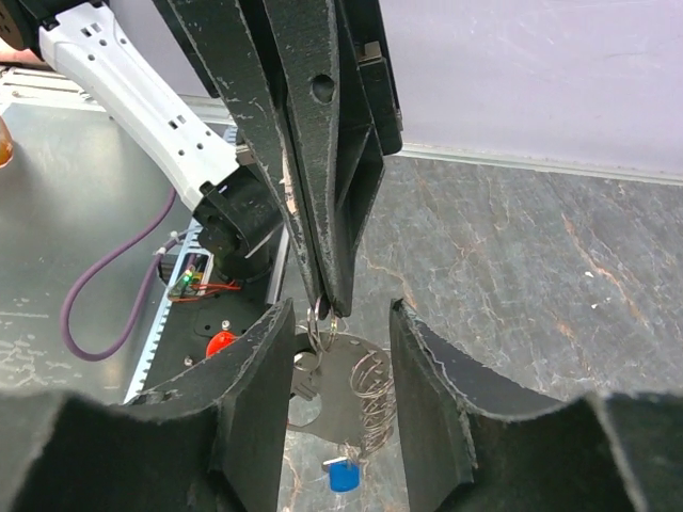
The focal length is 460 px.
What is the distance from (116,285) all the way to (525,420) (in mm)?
564

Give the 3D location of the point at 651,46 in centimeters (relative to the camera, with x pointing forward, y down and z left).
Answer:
(60.0, -27.7, -41.0)

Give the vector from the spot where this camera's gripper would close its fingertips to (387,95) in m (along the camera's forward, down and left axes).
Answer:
(0.037, -0.082, -0.019)

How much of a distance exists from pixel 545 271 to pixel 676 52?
1.135 feet

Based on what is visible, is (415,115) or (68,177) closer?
(68,177)

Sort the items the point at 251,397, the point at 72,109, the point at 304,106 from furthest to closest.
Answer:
1. the point at 72,109
2. the point at 304,106
3. the point at 251,397

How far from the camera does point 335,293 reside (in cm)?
16.7

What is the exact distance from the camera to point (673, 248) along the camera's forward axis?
2.003 feet

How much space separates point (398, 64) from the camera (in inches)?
26.17

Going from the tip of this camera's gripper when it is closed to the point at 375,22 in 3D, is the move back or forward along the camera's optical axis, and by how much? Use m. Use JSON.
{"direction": "forward", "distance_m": 0.026}

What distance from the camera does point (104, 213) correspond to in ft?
1.939

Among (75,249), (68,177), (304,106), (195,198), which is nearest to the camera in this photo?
(304,106)

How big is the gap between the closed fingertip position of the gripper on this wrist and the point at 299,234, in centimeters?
3.3

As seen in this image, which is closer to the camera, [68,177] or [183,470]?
[183,470]

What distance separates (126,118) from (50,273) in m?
0.234

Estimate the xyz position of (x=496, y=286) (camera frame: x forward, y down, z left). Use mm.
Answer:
(561, 37, -190)

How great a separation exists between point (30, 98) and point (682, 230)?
983mm

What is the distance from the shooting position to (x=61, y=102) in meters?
0.714

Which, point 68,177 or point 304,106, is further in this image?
point 68,177

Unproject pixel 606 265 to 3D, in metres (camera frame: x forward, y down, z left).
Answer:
(0.589, 0.012, -0.343)

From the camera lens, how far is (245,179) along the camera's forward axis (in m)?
0.443

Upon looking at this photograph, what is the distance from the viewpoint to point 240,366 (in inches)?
3.55

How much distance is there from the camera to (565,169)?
691mm

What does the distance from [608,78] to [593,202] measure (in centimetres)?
17.5

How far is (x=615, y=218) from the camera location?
0.638 metres

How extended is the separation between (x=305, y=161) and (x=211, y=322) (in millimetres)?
389

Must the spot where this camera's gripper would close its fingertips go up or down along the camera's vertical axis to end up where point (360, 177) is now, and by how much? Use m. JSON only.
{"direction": "up", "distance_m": 0.052}
